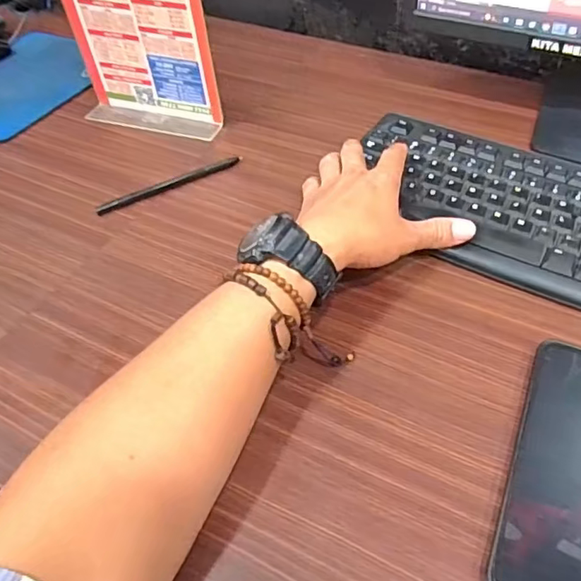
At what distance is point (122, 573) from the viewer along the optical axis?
0.852 ft

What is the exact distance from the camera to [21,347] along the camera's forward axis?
0.397 metres

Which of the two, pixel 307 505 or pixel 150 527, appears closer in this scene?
pixel 150 527

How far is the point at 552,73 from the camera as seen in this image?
0.600m

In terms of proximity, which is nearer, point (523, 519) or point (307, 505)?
point (523, 519)

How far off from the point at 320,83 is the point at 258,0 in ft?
0.687

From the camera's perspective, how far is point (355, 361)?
1.212 feet

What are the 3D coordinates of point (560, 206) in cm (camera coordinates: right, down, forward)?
(22.3, -7.0, 42.1)

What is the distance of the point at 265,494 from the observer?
32.1 cm

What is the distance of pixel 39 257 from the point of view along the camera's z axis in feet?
1.504

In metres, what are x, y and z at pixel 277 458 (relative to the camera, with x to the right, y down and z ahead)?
(-0.007, 0.099, 0.334)

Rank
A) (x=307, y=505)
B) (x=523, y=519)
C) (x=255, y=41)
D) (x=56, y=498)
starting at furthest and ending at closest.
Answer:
1. (x=255, y=41)
2. (x=307, y=505)
3. (x=523, y=519)
4. (x=56, y=498)

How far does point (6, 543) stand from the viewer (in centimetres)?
25.1

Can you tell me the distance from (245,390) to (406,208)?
0.217 m

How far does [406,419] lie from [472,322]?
0.093m

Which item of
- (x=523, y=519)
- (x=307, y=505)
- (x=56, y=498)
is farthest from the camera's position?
(x=307, y=505)

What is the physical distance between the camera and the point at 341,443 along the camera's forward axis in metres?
0.334

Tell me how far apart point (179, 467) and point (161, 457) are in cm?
1.2

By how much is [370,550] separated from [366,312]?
159 mm

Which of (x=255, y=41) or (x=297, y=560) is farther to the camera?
(x=255, y=41)

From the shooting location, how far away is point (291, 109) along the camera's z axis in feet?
1.983

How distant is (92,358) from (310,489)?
178 millimetres

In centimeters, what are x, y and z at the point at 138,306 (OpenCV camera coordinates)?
(-11.2, 1.0, 41.9)
